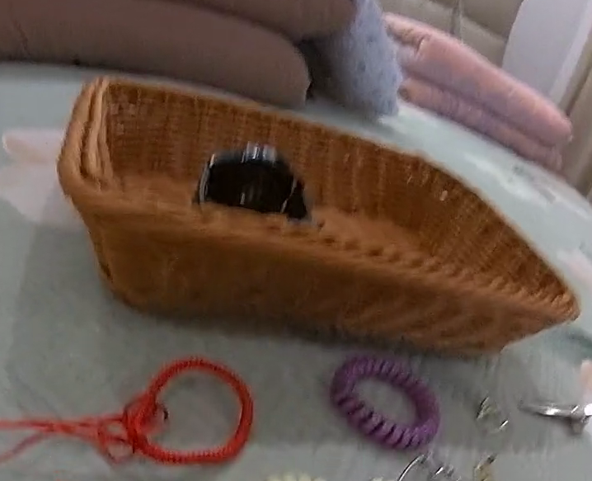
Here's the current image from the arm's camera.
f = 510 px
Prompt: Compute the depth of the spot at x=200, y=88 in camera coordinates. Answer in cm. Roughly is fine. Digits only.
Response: 62

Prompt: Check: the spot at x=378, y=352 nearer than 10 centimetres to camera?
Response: no

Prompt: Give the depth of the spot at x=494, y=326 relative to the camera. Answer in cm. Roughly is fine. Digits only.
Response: 26

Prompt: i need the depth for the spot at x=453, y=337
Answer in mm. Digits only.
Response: 267

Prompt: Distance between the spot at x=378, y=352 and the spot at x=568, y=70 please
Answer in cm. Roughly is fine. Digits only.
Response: 247

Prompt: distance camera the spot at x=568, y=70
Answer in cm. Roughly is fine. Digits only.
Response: 214

